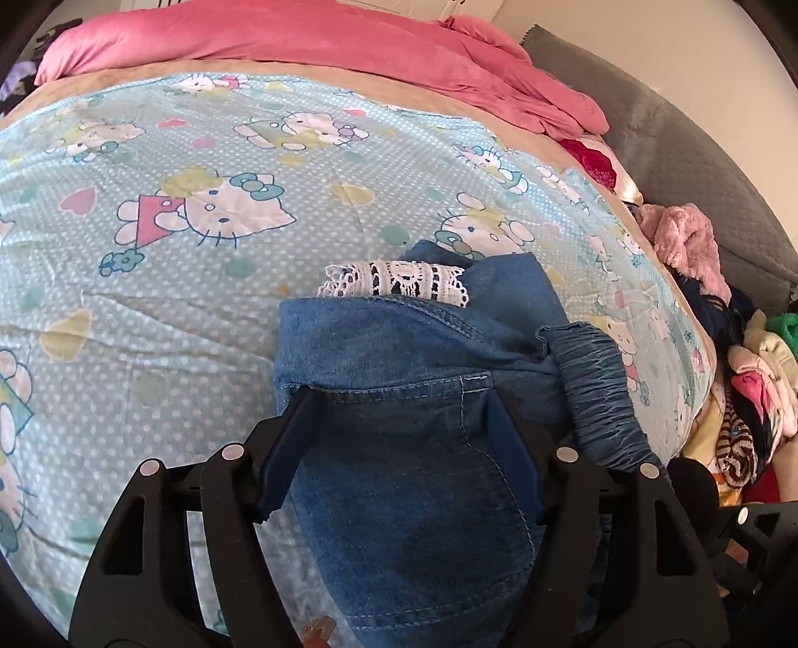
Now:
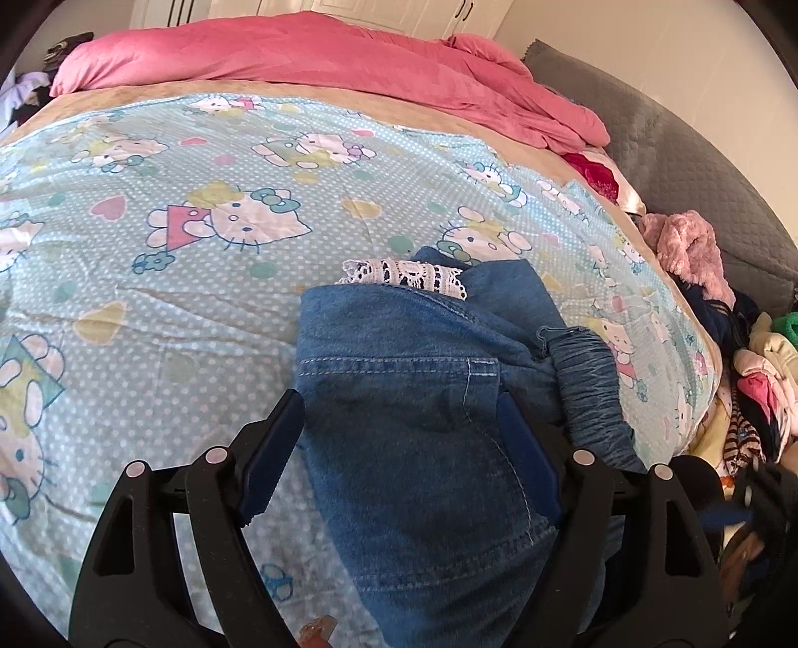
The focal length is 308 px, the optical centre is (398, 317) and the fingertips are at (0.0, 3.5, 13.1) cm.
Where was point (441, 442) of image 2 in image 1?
[436, 474]
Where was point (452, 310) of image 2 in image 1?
[448, 324]
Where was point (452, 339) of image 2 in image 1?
[445, 355]
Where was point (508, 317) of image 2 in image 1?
[509, 321]
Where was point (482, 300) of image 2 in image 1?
[484, 303]
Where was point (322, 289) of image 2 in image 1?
[302, 302]
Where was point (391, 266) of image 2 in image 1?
[381, 270]
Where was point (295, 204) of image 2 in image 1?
[278, 190]
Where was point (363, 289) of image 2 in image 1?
[348, 305]
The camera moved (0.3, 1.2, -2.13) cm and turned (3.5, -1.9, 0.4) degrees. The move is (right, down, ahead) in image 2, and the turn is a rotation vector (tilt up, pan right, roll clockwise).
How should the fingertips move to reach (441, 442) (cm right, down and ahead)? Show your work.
Match in image 1: (436, 474)
Lens distortion: too large to triangulate
Estimated depth ≈ 11.1 cm
Right of the camera ≈ 1.7 cm
Down from the camera ≈ 4.8 cm
Offset = (right, down, depth) - fingertips = (1.7, 4.8, 11.1) - (0.0, 3.5, 13.1) = (1.7, 1.3, -2.0) cm
Between the fingers? yes
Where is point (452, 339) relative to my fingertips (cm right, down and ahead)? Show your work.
Match in image 1: (445, 355)
Lens distortion: small
Corrected for the turn = (445, 355) rotated by (-3.5, 1.9, -0.4) degrees = (456, 374)
Parallax in y = 374 - 339 = 35 px
Pixels from centre = 374 - 317 = 57 px
Depth = (focal length * move down - pixels from centre * move ahead) / parallax = (308 * 1.2 - 57 * (-2.13)) / 35 = (369.6 - (-121.41)) / 35 = 491.01 / 35 = 14.0 cm
Right of the camera = (x - centre x) * depth / focal length = (452 - 398) * 14.0 / 308 = 2.5 cm
Down from the camera = (y - centre y) * depth / focal length = (339 - 317) * 14.0 / 308 = 1.0 cm
Offset = (right, down, depth) - fingertips = (2.5, 1.0, 14.0) - (0.0, 3.5, 13.1) = (2.5, -2.5, 0.9) cm
Between the fingers? no
